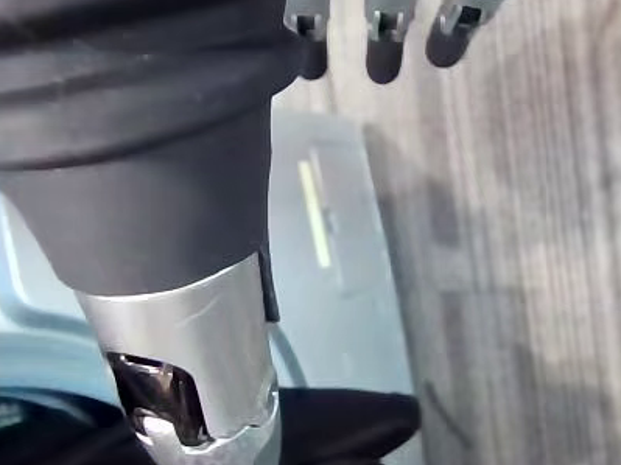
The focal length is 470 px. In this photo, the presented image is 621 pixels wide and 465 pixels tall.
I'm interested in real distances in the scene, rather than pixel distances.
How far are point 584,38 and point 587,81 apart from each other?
39mm

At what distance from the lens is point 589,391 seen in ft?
1.441

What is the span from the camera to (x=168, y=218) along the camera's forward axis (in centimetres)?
6.2

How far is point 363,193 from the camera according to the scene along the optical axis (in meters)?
0.470

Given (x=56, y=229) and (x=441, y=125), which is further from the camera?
(x=441, y=125)

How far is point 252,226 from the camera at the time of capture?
0.235 feet

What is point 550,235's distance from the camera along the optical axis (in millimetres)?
435

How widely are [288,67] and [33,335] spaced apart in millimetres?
196

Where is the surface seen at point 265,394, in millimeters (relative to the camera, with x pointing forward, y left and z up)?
(82, 7, -27)

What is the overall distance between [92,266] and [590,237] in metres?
0.452

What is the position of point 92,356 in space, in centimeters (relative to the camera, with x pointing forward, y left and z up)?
(23.0, 10.1, -5.7)

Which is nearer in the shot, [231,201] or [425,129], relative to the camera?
[231,201]

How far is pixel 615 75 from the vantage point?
15.18 inches

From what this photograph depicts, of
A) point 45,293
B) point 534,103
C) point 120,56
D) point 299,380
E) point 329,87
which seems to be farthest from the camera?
point 329,87

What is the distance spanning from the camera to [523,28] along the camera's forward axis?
1.378 ft

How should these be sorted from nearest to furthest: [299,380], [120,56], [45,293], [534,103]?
[120,56], [45,293], [299,380], [534,103]

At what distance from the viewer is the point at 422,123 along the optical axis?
487mm

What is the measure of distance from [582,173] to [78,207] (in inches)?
17.71

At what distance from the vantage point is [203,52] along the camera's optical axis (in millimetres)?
54

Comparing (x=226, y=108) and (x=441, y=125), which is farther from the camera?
(x=441, y=125)

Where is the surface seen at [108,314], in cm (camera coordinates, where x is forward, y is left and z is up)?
(7.0, 2.9, -1.1)

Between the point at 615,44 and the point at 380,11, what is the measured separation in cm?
34.9

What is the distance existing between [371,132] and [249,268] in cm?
47.1
